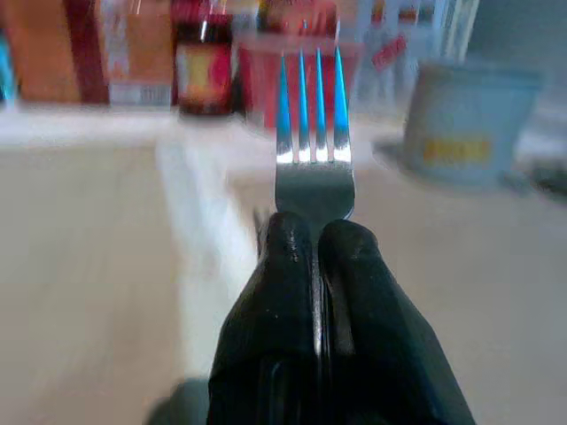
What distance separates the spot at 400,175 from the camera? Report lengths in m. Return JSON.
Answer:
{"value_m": 0.270}
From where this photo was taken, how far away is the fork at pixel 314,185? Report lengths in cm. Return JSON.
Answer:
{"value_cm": 11.9}
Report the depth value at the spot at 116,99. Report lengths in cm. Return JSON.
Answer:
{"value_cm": 39.1}
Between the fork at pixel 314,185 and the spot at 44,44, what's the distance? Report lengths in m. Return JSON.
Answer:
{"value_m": 0.377}
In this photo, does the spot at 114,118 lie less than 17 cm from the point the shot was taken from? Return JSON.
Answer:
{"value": false}
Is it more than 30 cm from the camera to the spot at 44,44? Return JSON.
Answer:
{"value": true}
